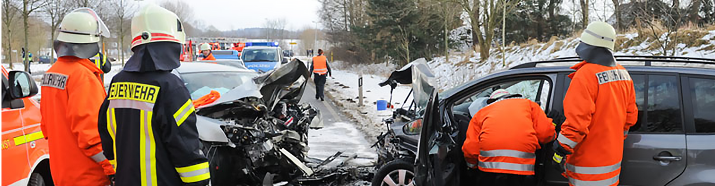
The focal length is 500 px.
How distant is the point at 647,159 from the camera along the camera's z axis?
3.42 metres

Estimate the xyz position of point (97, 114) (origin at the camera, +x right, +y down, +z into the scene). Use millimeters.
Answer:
(-1637, 132, 3154)

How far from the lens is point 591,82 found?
3.34 metres

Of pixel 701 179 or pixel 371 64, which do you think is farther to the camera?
pixel 371 64

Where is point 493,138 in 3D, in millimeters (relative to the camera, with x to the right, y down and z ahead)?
(952, 318, 3500)

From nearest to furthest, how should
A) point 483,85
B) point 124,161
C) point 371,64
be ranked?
point 124,161
point 483,85
point 371,64

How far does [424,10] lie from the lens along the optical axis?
92.7 ft

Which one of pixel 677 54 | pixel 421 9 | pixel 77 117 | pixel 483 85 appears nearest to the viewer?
pixel 77 117

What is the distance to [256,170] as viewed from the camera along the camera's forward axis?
521 cm

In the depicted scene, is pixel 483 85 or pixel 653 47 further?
pixel 653 47

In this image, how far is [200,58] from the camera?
20734 millimetres

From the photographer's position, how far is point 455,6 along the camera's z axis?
24594 mm

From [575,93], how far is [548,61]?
0.82 metres

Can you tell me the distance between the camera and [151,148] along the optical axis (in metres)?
2.53

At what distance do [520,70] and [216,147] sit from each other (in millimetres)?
2783

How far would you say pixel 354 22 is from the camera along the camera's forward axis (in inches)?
1716

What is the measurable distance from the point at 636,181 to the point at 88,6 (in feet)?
95.4

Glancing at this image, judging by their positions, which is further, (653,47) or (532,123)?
(653,47)

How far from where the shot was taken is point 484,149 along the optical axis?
3.56 m

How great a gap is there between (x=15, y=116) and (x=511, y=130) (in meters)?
3.78

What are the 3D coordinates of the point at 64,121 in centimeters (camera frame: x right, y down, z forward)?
(-186, 18, 319)

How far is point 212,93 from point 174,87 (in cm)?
281

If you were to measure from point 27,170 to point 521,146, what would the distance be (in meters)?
3.78
